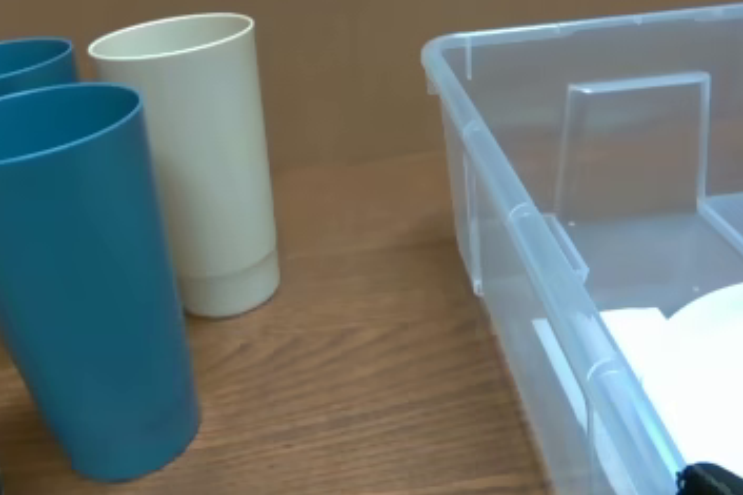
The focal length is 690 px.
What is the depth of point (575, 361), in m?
0.170
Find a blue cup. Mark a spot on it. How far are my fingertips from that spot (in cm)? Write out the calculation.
Where the fingertips would meet: pixel (336, 486), depth ≈ 9.5 cm
Blue cup: pixel (30, 165), depth ≈ 23.1 cm
Forward = object depth - fingertip depth = 23.1 - 9.5 = 13.6 cm
Right of the fingertips ≈ -10.5 cm
Down from the fingertips ≈ -6.1 cm
Total distance = √(forward² + right² + down²) = √(13.6² + (-10.5)² + (-6.1)²) = 18.2 cm
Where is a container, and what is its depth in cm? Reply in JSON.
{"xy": [670, 171], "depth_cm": 46.4}
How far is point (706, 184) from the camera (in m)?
0.474
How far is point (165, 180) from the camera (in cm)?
37.0
